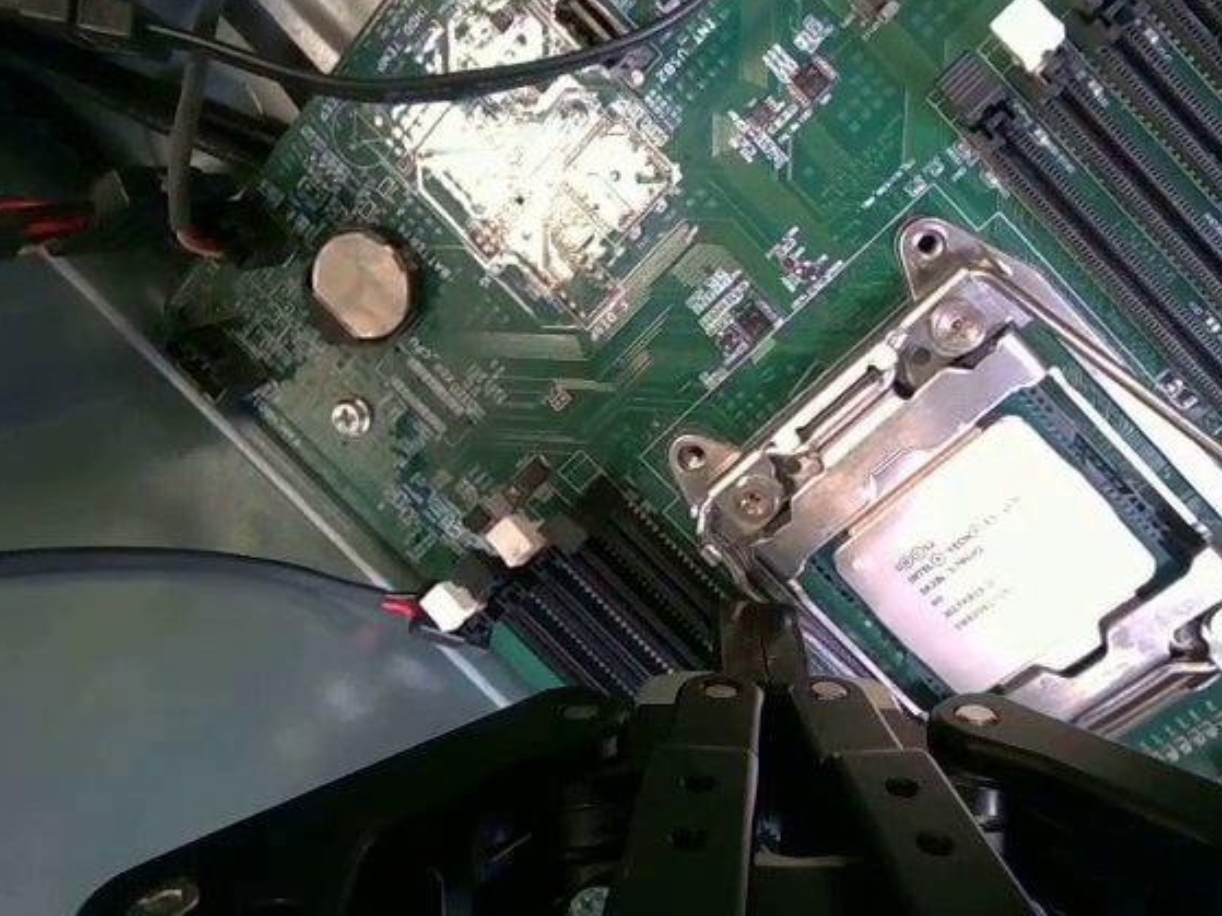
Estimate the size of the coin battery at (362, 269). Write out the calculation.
True size ≈ 2.1 cm
Edge pixels: (362, 228), (362, 342)
Size in the image = 342 − 228 = 114 px
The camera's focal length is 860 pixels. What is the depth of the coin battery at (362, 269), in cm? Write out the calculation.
Depth = focal length × true size / size in the image = 860 × 2.1 / 114 = 15.8 cm
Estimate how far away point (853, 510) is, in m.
0.149
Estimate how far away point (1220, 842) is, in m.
0.078
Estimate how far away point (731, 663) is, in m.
0.129
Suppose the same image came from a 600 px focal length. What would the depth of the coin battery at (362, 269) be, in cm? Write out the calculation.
Depth = focal length × true size / size in the image = 600 × 2.1 / 114 = 11.1 cm
